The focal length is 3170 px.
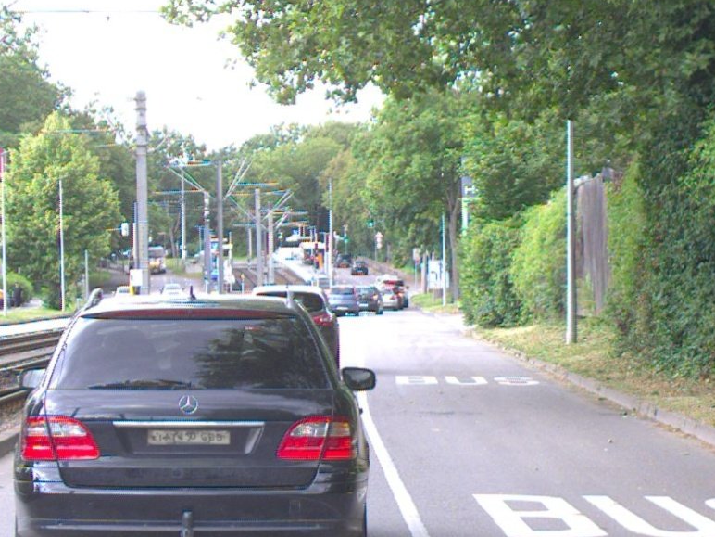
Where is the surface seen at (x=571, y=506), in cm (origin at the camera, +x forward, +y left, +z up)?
(2209, -149, -164)

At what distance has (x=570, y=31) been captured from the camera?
146 feet

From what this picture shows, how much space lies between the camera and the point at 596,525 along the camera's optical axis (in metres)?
20.2

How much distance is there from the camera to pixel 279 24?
43140 mm

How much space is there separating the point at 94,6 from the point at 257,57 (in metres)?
5.42

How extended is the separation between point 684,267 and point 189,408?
31.9 m

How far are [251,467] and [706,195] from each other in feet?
95.0

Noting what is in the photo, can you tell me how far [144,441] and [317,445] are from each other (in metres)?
0.80

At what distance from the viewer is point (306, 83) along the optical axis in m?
43.2

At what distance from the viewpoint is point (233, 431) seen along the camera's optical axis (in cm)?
1465

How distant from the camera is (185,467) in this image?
14.6 meters

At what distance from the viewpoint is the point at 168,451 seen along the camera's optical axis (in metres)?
14.8

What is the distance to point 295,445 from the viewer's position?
575 inches

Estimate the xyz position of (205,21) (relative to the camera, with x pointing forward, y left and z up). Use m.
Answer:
(45.37, 2.18, 3.50)

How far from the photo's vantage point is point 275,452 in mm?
14688

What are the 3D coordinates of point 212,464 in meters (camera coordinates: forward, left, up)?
(14.72, 0.67, -0.90)

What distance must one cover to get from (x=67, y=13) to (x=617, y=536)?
3354cm
